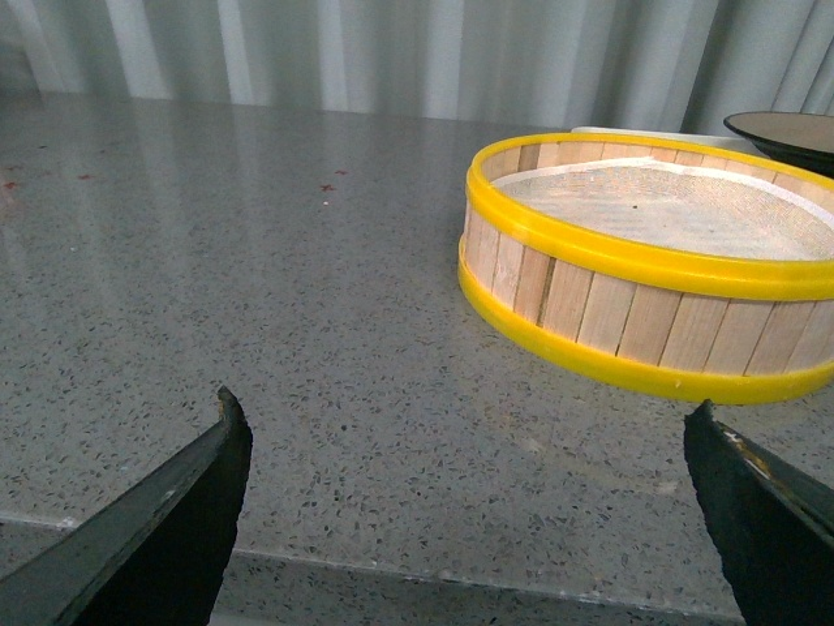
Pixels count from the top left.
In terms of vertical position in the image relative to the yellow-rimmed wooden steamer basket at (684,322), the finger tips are further down.
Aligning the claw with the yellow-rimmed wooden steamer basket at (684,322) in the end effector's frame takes 10.1 centimeters to the right and 3.7 centimeters down.
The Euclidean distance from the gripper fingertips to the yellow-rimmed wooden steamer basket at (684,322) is 15.0 centimeters.
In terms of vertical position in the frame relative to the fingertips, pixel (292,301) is further up.
